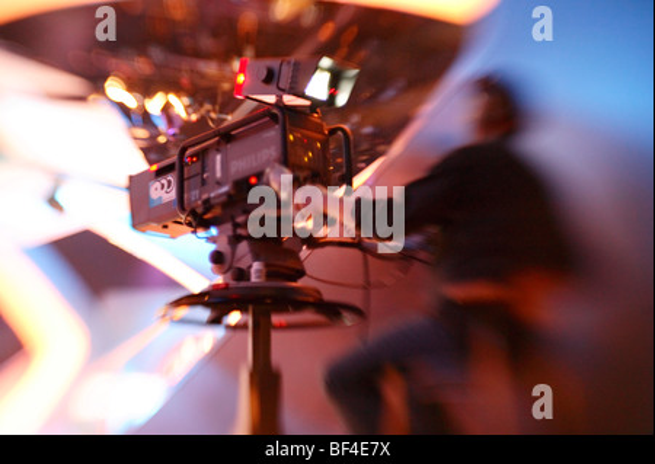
Do you know how wide the tripod is? Round it. Write numbers in words. Answer: fifty-eight centimetres
what is distance of the tripod to the camera
Round it. Write numbers in words. Answer: two hundred fifty-five centimetres
Looking at this picture, how long is the red tally light on camera at (240, 79)? Round it. Write numbers in words. Answer: twelve centimetres
Camera distance of the television camera at (226, 208)? Round it. Write numbers in words. Answer: two hundred fifty-six centimetres
